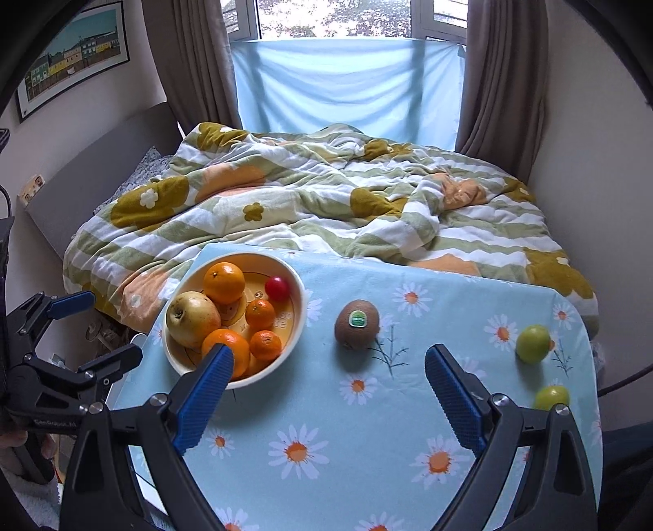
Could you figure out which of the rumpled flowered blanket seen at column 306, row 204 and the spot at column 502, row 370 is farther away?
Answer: the rumpled flowered blanket seen at column 306, row 204
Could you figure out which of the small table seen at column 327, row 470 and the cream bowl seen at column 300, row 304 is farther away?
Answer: the cream bowl
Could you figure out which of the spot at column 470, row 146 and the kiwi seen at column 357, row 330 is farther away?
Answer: the spot at column 470, row 146
